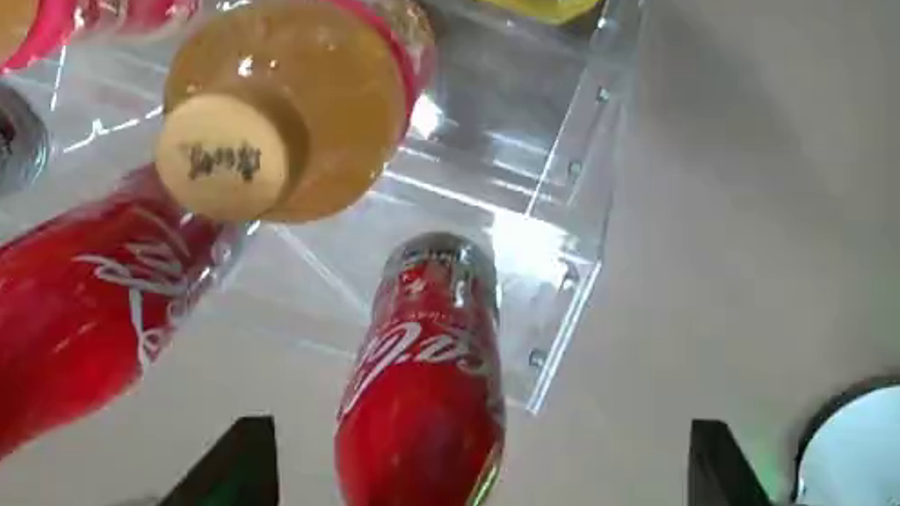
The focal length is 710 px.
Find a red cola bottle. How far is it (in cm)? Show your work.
Pixel: (419, 428)
Opposite edges: (337, 430), (504, 430)
Apparent size = 504 - 337 = 167 px
True size ≈ 4.8 cm
Distance from the camera = focal length × true size / apparent size = 710 × 4.8 / 167 = 20.4 cm
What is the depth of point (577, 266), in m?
0.304
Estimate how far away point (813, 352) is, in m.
0.516
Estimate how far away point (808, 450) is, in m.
0.531
